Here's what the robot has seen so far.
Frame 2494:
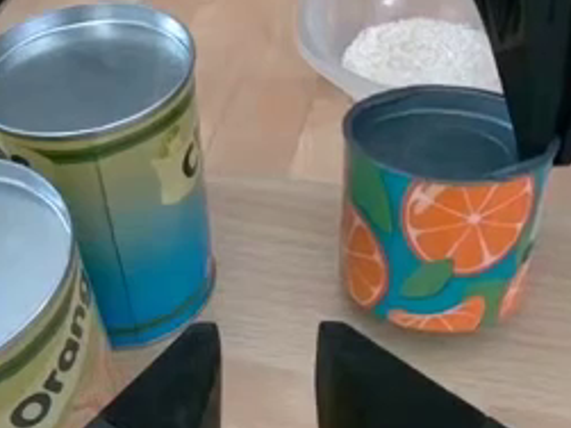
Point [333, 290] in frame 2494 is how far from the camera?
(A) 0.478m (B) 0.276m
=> (B) 0.276m
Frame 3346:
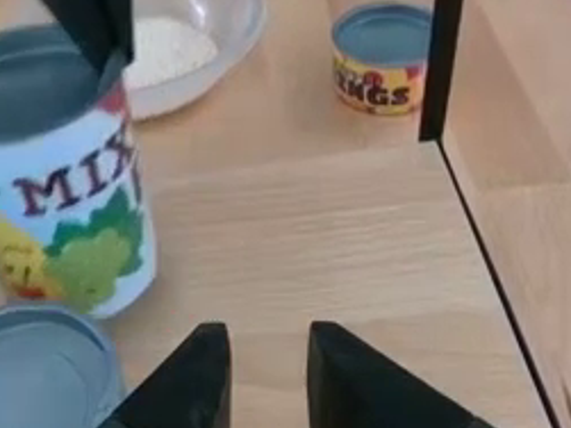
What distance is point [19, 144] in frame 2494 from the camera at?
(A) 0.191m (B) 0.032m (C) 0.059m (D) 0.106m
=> (A) 0.191m
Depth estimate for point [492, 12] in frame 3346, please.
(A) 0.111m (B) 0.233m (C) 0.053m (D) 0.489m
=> (D) 0.489m
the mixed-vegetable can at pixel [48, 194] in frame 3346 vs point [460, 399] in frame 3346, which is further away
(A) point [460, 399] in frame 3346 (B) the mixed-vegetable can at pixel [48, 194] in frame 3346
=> (A) point [460, 399] in frame 3346
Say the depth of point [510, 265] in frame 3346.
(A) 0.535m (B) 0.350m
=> (B) 0.350m
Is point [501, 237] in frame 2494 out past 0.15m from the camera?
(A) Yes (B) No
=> (A) Yes
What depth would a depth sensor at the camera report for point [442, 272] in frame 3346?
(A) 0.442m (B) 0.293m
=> (B) 0.293m
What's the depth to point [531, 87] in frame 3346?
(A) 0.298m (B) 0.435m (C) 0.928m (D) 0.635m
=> (B) 0.435m
